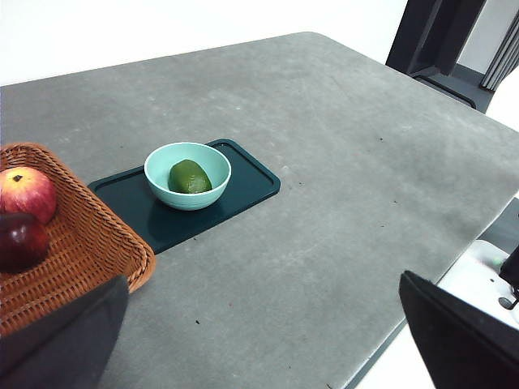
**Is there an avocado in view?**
Yes.

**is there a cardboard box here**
No.

